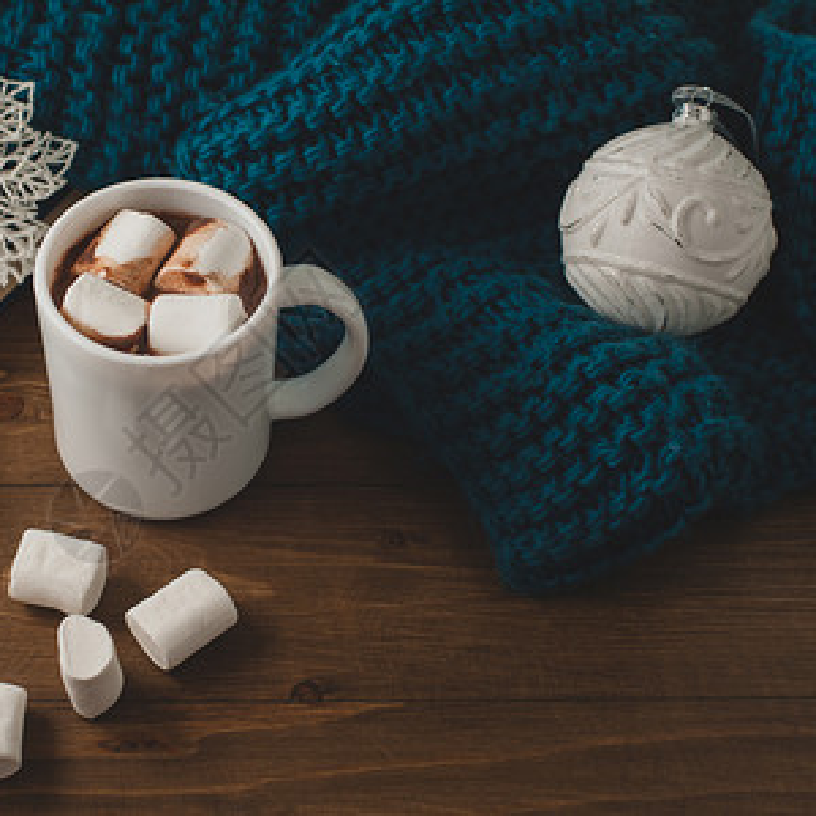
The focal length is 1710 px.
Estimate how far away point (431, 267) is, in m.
0.645
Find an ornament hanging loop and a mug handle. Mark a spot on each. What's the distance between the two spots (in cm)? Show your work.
Ornament hanging loop: pixel (705, 110), depth ≈ 62.1 cm
Mug handle: pixel (344, 354), depth ≈ 60.5 cm
Difference across the image ≈ 16.0 cm
Depth difference = 62.1 - 60.5 = 1.6 cm
Distance = √(difference across the image² + depth difference²) = √(16.0² + 1.6²) = 16.1 cm
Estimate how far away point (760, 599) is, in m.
0.609
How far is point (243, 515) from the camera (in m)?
0.629
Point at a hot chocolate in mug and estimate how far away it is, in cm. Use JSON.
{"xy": [191, 393], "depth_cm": 56.4}
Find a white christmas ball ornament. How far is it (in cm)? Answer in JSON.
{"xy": [667, 224], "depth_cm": 59.5}
